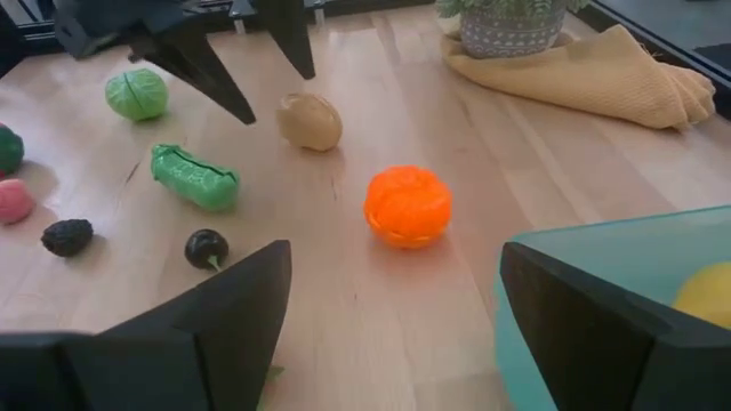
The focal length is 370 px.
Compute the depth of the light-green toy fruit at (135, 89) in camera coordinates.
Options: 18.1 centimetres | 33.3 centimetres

33.3 centimetres

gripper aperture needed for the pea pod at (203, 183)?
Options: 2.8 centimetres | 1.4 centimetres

2.8 centimetres

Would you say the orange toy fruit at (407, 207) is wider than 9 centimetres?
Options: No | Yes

No

